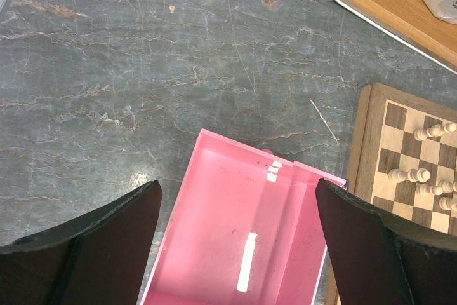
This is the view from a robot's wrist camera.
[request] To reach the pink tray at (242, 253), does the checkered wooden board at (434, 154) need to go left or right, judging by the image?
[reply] Left
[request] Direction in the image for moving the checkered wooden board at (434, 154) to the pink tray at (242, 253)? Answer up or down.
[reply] Down
